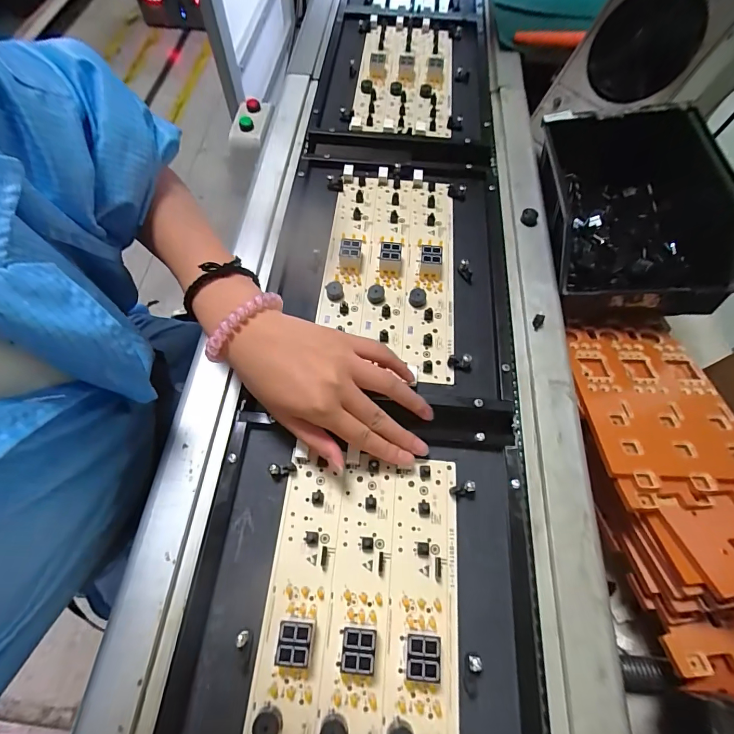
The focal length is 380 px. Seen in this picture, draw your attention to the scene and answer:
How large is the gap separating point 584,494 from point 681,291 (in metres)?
0.229

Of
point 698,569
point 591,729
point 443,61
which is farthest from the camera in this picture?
point 443,61

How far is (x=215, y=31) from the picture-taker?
82.5cm

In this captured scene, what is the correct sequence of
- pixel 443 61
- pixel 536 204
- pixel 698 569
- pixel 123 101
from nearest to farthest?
1. pixel 698 569
2. pixel 123 101
3. pixel 536 204
4. pixel 443 61

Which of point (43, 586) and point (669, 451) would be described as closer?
point (43, 586)

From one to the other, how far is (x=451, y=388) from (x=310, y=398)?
142mm

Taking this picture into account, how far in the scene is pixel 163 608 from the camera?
10.05 inches

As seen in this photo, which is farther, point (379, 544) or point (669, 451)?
point (669, 451)

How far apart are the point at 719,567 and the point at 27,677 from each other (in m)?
1.237

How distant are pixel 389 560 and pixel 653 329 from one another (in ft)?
1.187

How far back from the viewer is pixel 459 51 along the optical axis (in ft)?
1.861

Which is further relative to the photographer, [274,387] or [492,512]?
[492,512]

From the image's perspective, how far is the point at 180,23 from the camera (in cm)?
206.6

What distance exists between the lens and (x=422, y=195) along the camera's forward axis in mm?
443

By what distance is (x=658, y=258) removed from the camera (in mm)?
427

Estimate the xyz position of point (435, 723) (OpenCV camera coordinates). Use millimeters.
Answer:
(43, 222, 238)

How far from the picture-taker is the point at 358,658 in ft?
0.781

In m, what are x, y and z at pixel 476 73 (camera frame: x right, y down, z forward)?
(0.156, -0.417, 0.544)

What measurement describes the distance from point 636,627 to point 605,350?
0.847 feet

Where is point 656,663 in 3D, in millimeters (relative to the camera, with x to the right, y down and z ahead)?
(236, 242, 312)

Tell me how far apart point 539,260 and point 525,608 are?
1.029ft

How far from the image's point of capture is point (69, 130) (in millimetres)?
249

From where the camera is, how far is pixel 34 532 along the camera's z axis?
228 mm
